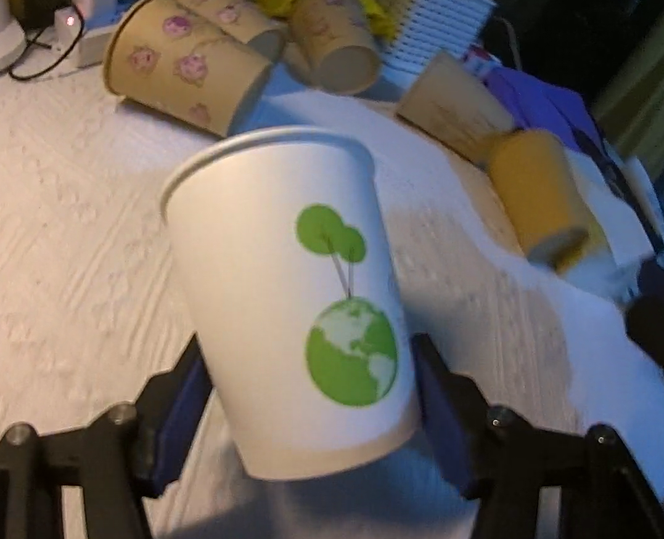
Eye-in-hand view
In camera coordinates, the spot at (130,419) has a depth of 2.8 inches.
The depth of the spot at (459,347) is 7.4 inches.
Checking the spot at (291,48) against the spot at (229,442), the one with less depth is the spot at (229,442).
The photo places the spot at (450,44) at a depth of 13.5 inches.
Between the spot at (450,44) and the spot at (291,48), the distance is 7.1 inches.
